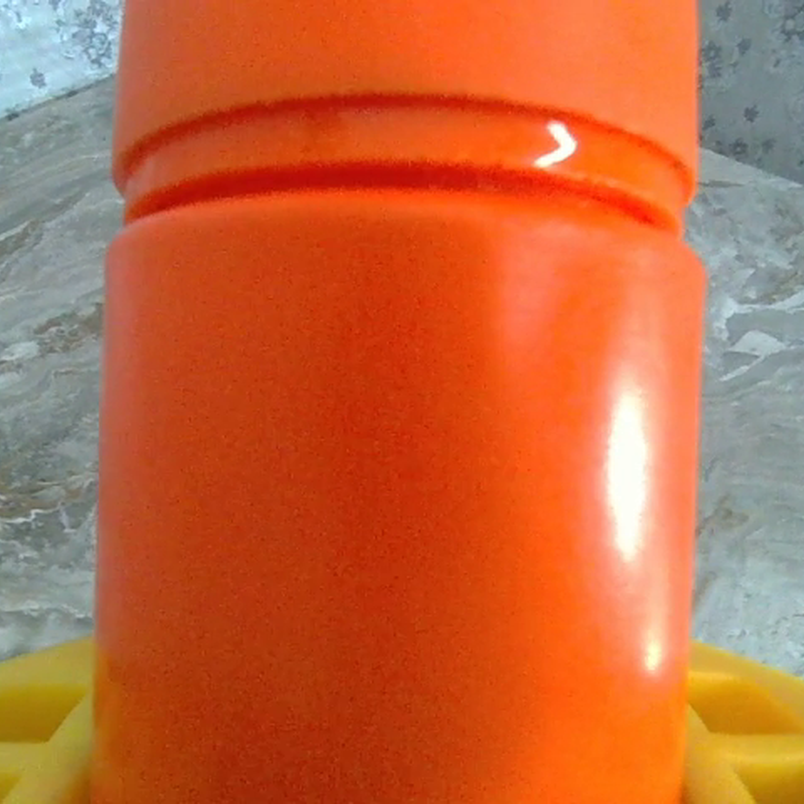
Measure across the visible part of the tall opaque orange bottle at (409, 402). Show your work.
Actual size ≈ 5.1 cm
Edges: (104, 394), (695, 410)
Size in the image = √((695 − 104)² + (410 − 394)²) = 591 px
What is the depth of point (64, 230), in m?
0.386
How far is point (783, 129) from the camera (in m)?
0.552
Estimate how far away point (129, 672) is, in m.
0.054
